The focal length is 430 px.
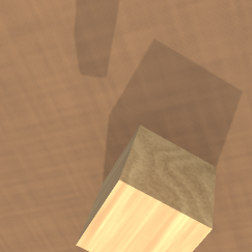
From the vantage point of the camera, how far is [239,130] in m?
0.132

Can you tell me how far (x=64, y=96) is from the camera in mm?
139

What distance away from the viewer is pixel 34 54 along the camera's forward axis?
0.134m

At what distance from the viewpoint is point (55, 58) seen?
0.133 m

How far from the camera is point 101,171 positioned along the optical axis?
0.152m

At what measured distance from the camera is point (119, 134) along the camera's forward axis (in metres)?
0.142

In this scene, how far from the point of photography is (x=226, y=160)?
0.454 ft

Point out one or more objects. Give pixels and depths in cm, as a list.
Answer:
- block (151, 207): 11.7 cm

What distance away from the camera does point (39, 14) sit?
0.417 feet
